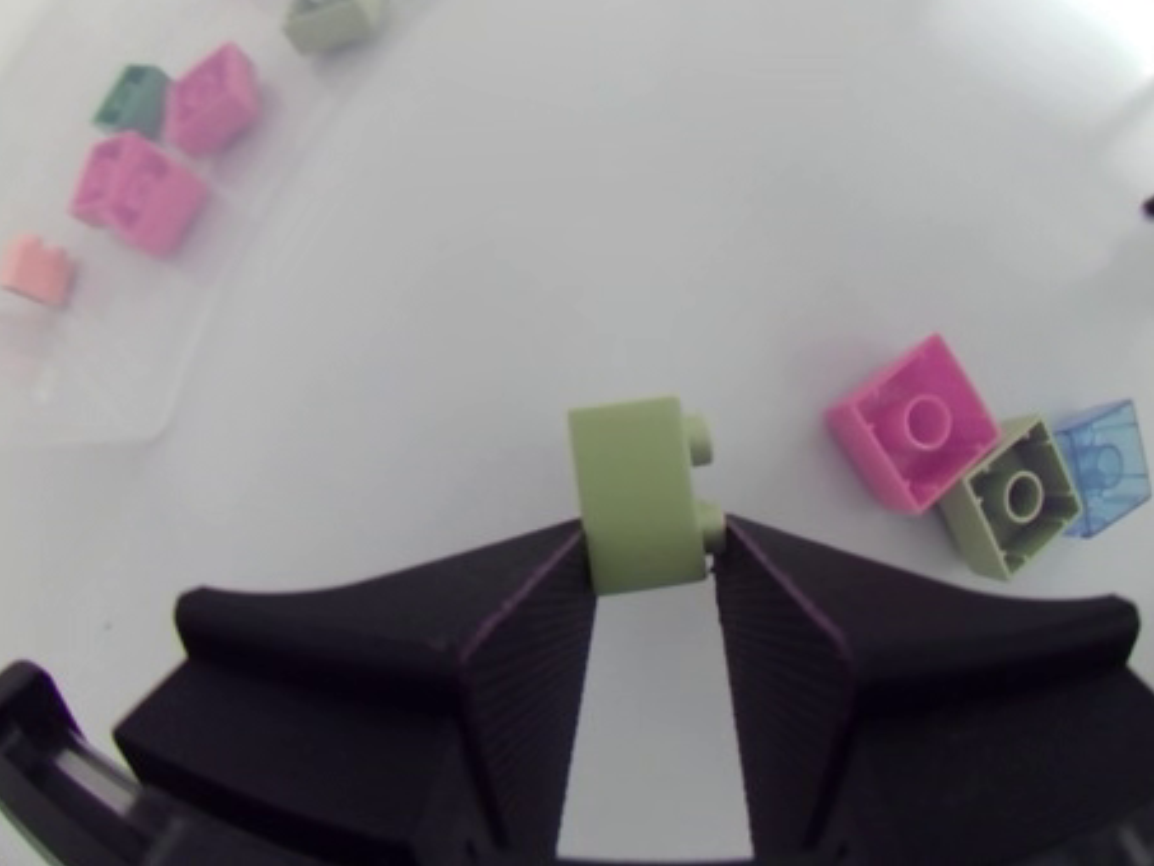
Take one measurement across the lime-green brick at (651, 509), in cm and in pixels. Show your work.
Physical size ≈ 3.0 cm
Edges: (636, 403), (662, 585)
Size in the image = √((662 - 636)² + (585 - 403)²) = 184 px
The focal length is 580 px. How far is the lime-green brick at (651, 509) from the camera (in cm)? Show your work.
Distance from the camera = focal length × physical size / size in the image = 580 × 3.0 / 184 = 9.5 cm
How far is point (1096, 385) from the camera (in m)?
0.150
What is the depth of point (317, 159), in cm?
15.7
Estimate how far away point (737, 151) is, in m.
0.160
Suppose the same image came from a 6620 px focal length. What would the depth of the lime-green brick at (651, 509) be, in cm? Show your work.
Distance from the camera = focal length × physical size / size in the image = 6620 × 3.0 / 184 = 107.9 cm
